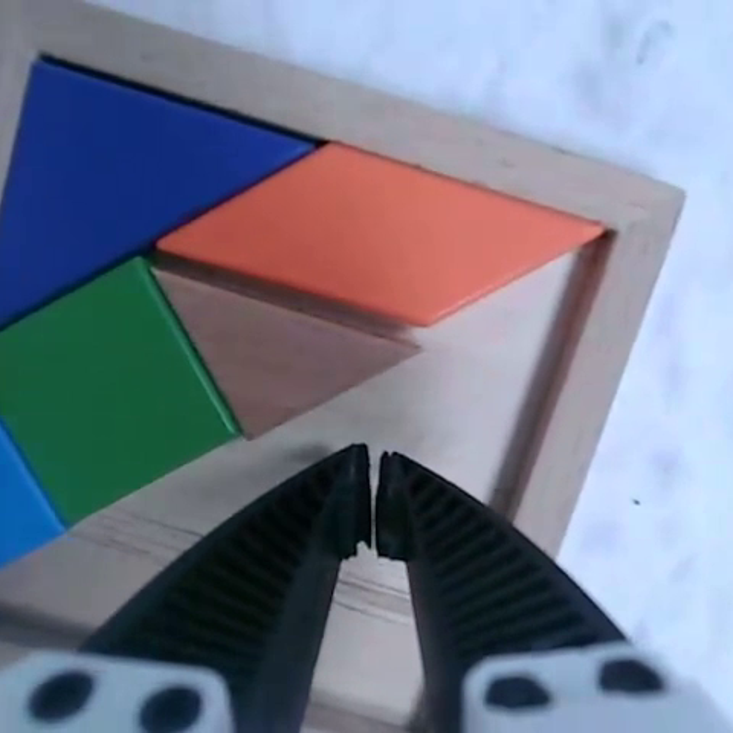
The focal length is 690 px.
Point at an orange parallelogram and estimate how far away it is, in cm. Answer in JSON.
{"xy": [377, 229], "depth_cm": 11.8}
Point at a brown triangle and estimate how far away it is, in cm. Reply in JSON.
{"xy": [280, 359], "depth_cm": 11.9}
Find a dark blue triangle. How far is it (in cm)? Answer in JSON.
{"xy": [103, 161], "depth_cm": 11.6}
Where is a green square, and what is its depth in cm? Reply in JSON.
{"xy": [103, 384], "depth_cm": 12.0}
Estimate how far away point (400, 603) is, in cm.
13.4
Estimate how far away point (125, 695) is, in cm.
7.0
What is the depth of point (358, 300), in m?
0.119
